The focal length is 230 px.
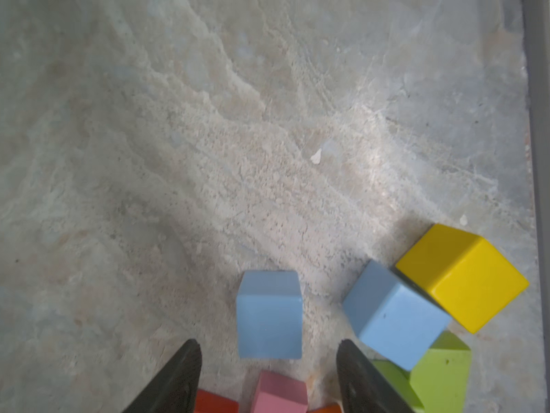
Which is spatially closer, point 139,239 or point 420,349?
point 420,349

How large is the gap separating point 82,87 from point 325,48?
0.400 feet

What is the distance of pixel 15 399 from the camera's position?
139 millimetres

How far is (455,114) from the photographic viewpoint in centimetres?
11.5

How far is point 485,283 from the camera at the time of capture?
3.77 inches

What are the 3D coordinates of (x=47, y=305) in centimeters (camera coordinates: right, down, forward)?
(-13.5, 5.5, 13.1)

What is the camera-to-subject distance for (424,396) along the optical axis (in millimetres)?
116

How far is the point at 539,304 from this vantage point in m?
0.13

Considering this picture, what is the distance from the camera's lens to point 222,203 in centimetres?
12.2

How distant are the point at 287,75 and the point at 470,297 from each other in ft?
0.40

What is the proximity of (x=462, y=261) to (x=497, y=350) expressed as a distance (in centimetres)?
8.1

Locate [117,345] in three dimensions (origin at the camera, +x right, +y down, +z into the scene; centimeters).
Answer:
(-9.5, 7.9, 13.3)

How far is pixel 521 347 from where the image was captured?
0.422ft

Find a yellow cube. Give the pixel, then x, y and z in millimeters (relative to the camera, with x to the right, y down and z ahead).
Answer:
[459, 275], at (76, 27, 95)

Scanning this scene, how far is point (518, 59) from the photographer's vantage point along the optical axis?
0.366 ft

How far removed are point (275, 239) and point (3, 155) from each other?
0.500 ft

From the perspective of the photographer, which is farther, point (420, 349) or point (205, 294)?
point (205, 294)
